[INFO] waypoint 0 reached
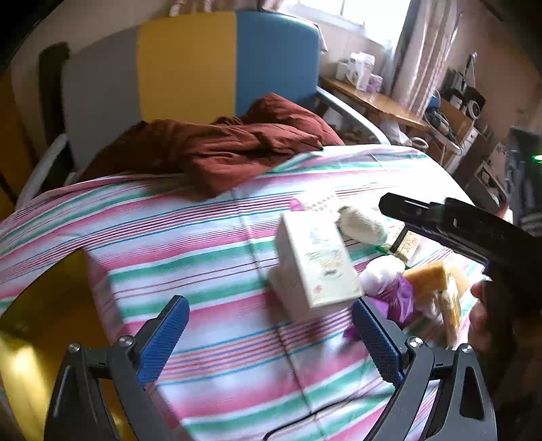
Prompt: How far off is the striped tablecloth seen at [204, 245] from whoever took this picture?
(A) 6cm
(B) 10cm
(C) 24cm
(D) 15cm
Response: (C)

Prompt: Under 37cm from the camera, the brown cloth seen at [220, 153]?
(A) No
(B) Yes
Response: (B)

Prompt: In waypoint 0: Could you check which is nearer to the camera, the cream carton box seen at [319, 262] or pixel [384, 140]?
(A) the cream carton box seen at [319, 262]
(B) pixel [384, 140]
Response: (A)

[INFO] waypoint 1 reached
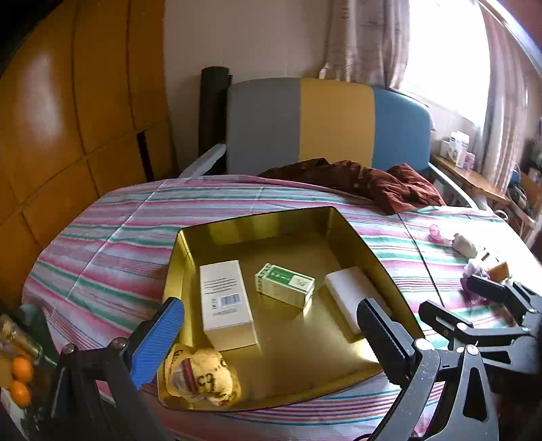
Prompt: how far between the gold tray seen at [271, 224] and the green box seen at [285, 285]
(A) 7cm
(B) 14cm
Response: (B)

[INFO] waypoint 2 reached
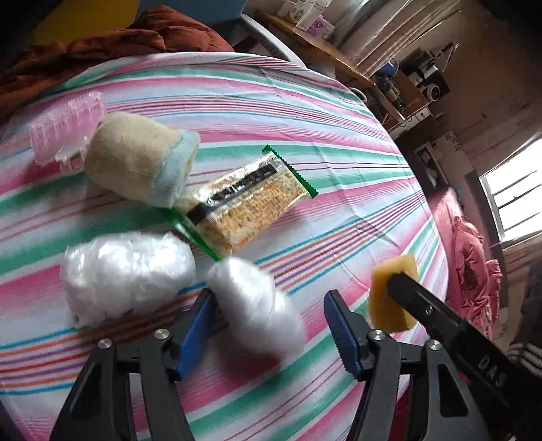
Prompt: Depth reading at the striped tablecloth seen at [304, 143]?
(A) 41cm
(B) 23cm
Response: (B)

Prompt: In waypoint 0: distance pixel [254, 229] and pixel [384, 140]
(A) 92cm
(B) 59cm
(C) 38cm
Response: (B)

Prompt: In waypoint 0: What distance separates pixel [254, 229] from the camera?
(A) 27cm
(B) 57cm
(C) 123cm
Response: (A)

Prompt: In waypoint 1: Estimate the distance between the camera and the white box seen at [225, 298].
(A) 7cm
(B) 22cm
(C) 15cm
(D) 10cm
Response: (B)

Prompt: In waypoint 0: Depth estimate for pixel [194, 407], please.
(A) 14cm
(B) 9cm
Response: (A)

